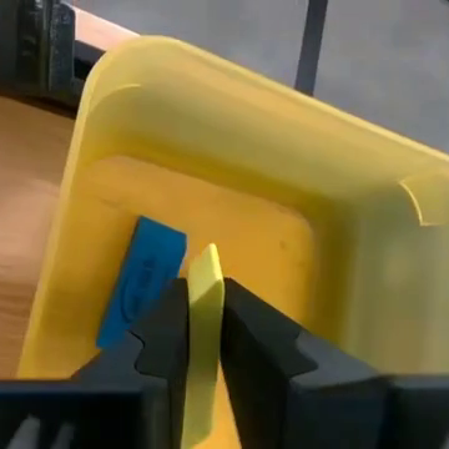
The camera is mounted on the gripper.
**Question:** In a straight line, how far is the blue eraser at 140,281 from the fingertips? (in inches)
**Answer:** approx. 1.8 in

**Question:** What lateral offset separates the yellow bin at 386,237 from the gripper's fingertips? (in inches)
**Answer:** right by 2.9 in

**Question:** Is 1 in more than the distance from the fingertips to the yellow eraser at 205,327?
**Answer:** yes

**Question:** how much further forward from fingertips to the yellow bin at 386,237
(in inches)
**Answer:** approx. 2.0 in

